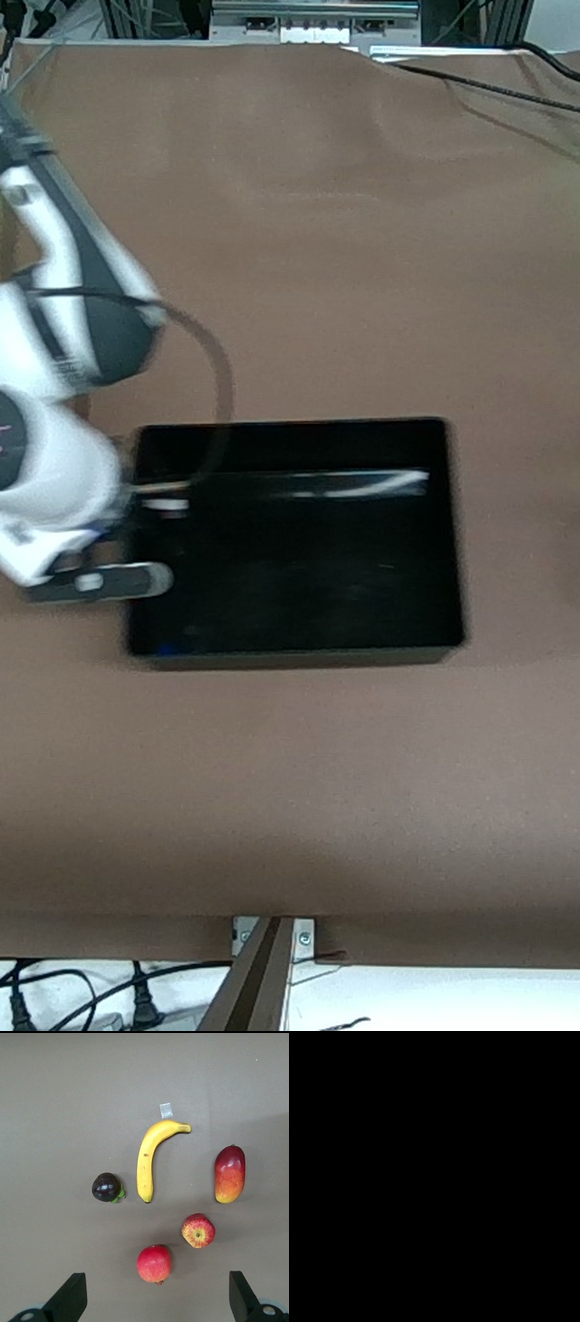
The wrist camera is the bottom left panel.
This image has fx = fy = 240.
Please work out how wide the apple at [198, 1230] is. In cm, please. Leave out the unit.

6.5

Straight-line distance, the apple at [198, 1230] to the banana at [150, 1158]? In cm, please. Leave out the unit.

18.1

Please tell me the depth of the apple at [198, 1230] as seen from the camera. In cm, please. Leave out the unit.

50.0

